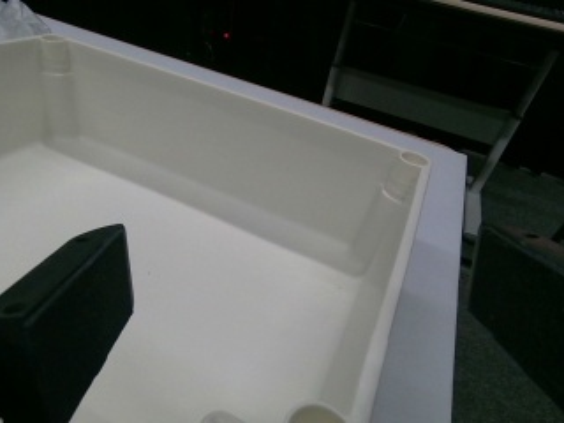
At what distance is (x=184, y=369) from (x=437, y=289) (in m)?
0.175

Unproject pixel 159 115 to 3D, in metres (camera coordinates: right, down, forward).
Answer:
(-0.092, -0.072, 0.285)

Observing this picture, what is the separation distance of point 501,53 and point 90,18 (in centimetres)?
192.5

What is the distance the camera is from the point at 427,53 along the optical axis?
1.800 meters

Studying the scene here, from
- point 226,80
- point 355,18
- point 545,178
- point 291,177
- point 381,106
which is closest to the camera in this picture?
point 291,177

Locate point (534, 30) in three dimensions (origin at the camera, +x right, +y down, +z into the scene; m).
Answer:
(0.697, -0.499, 1.077)

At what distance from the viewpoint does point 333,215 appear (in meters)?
0.266

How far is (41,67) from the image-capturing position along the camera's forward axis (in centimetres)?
28.5

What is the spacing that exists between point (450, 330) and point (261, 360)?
12.1cm

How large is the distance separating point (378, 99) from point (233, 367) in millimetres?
1888

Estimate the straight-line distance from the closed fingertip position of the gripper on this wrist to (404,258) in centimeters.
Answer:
5.8

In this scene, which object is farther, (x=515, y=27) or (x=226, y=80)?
(x=515, y=27)

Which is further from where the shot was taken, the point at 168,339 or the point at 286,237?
the point at 286,237

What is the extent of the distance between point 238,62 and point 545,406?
6.677ft

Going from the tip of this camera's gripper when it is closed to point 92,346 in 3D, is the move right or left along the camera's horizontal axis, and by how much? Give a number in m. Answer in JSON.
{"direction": "left", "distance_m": 0.041}

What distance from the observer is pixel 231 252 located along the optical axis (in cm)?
25.0

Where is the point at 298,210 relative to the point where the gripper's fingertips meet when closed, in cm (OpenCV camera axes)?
(0.7, -0.7, 16.3)

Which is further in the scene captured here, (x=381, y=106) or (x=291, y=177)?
(x=381, y=106)

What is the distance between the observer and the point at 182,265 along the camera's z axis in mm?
233

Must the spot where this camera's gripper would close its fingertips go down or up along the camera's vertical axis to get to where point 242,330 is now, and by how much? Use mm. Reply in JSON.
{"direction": "down", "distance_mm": 57}

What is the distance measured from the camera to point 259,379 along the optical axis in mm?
184

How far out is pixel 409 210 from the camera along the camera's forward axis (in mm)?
183

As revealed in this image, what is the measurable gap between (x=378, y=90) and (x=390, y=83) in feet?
0.209

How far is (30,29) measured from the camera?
1.027 feet

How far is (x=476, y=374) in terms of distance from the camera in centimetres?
107.8

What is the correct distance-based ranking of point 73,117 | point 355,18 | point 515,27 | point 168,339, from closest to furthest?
point 168,339 < point 73,117 < point 515,27 < point 355,18

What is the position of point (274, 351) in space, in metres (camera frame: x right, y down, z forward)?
(-0.004, 0.073, 0.199)
